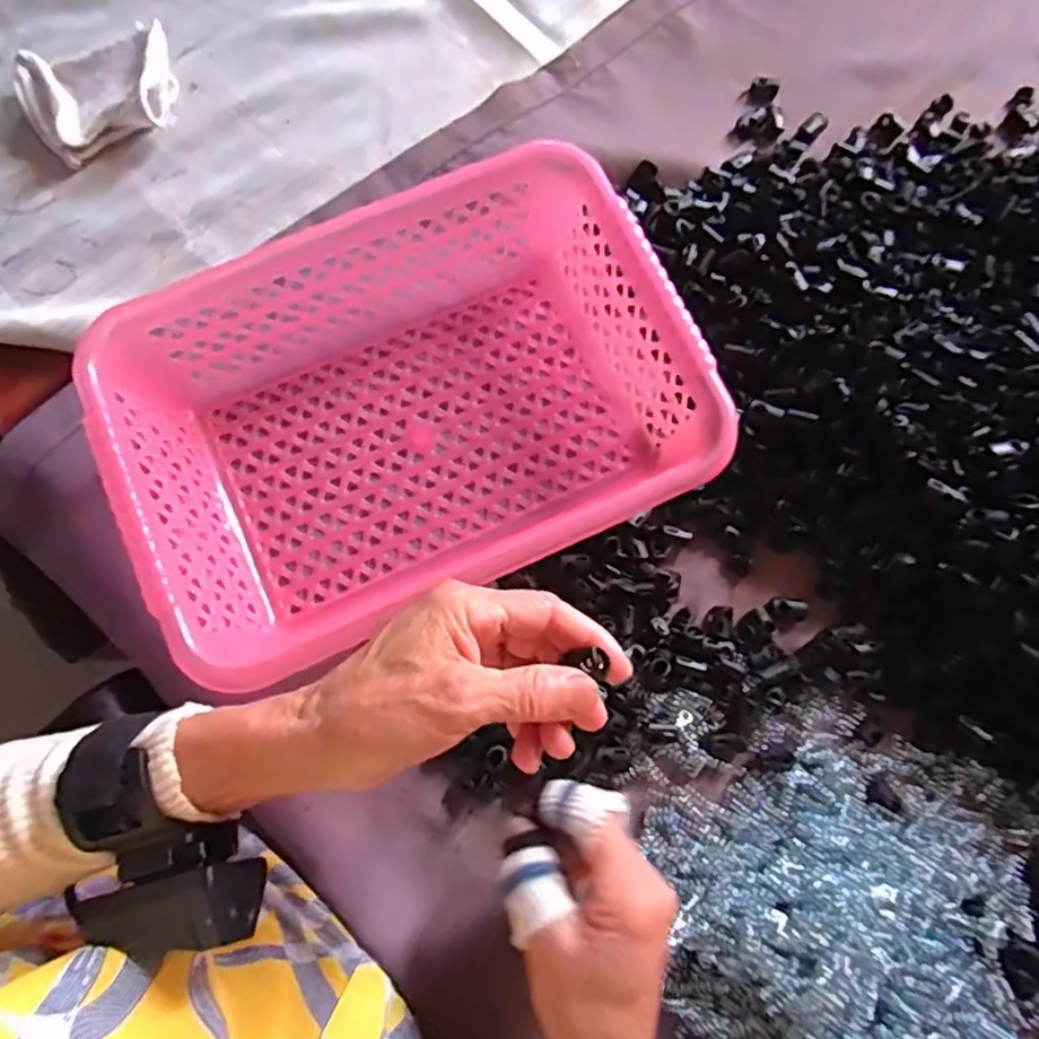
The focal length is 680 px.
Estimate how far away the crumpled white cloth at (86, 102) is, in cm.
47.4
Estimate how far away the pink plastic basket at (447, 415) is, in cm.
39.7
